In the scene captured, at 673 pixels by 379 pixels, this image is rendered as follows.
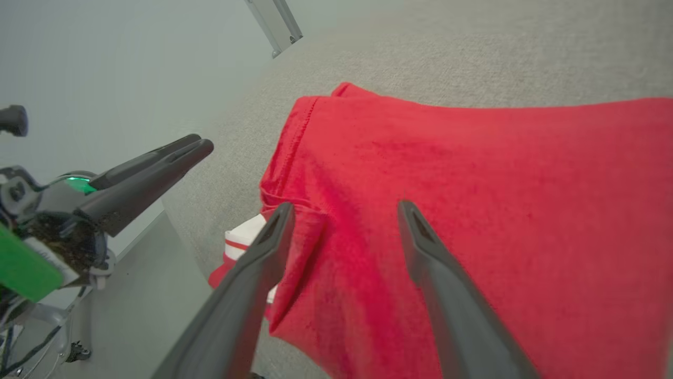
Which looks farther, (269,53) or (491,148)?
(269,53)

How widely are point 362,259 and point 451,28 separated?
0.258 meters

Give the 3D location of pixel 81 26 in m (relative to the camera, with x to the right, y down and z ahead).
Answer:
(-0.614, -0.390, 0.589)

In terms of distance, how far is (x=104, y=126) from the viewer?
674 mm

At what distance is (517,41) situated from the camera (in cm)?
19.7

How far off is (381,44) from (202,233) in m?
0.286

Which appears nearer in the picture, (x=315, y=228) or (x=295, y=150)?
(x=315, y=228)

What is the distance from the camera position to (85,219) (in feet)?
0.469

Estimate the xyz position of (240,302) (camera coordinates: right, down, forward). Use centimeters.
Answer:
(-2.4, 2.9, 6.5)

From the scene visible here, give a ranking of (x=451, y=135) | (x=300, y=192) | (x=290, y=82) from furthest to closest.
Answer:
(x=290, y=82) > (x=300, y=192) > (x=451, y=135)

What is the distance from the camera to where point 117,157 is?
70.8cm

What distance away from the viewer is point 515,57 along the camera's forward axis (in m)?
0.185

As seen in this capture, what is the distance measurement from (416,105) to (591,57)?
0.368ft

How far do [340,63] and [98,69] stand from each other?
2.314ft

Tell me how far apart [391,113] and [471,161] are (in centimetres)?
6.5

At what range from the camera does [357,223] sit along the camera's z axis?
0.129 m

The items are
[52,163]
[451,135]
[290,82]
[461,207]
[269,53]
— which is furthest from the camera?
[269,53]

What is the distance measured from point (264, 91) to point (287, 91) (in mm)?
66

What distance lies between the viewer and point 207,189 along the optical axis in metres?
0.290

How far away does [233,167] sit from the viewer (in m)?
0.284

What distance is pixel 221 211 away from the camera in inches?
9.99

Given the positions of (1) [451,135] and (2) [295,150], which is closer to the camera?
(1) [451,135]

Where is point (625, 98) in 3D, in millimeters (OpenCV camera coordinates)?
(152, -47, 129)
